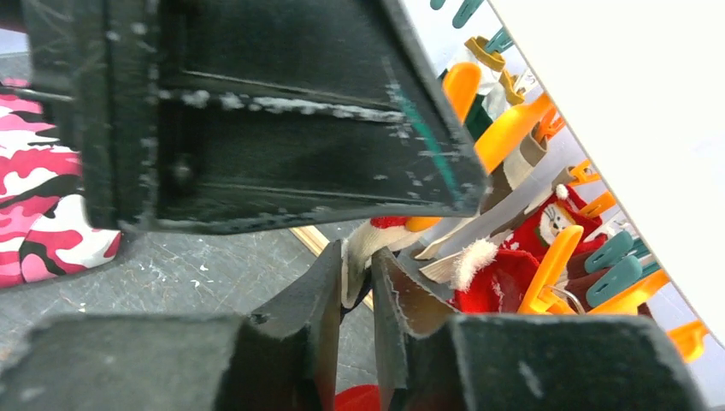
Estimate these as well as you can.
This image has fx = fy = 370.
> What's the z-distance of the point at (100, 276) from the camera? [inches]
18.4 in
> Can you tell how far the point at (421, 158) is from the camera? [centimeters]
8.5 cm
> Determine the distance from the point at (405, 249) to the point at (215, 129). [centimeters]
62.4 cm
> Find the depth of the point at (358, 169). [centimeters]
8.1 cm
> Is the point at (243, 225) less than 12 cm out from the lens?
yes
